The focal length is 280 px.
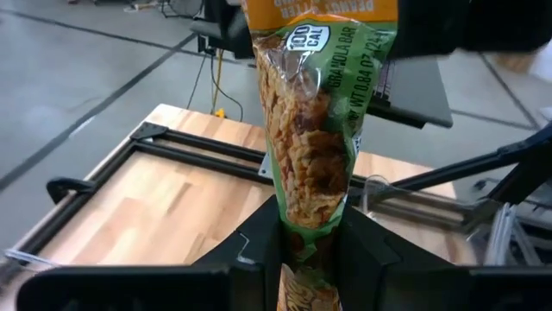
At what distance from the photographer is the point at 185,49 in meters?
2.920

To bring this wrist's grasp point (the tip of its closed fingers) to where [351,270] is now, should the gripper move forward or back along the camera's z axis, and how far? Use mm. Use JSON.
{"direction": "back", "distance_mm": 31}

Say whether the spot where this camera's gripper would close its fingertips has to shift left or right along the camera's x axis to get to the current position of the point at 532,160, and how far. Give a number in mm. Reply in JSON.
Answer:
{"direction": "right", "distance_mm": 381}

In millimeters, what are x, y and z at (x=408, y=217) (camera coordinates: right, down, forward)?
(264, 120, 564)

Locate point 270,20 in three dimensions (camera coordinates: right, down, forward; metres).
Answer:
(-0.002, -0.036, 0.072)

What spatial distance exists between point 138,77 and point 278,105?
9.055ft

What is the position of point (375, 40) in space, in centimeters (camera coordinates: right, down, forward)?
(2.3, -2.8, 6.6)

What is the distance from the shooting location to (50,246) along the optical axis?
439 millimetres

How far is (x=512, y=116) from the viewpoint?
2.633 meters

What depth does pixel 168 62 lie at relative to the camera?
268.0 cm

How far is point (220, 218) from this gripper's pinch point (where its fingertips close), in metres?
0.433

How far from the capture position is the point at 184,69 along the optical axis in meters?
2.622

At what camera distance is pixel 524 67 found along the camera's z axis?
3295 mm

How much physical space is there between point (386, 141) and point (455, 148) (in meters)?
0.569

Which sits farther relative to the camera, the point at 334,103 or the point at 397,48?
the point at 397,48

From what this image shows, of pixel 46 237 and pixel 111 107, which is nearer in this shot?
pixel 46 237

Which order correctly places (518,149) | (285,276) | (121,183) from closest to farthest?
(285,276) → (518,149) → (121,183)

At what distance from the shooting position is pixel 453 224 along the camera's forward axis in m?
0.559

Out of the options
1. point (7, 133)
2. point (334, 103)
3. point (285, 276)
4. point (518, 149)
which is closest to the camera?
point (334, 103)

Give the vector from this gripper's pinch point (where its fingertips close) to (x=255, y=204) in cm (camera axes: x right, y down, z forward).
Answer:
(-5.5, 7.1, 43.9)

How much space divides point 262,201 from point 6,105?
2.415m

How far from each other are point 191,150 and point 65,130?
5.773 feet

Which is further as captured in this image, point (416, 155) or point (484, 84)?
point (484, 84)

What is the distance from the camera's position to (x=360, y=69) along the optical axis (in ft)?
0.218

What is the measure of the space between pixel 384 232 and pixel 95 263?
495 mm

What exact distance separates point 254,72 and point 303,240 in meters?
2.766

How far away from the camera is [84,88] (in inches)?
87.93
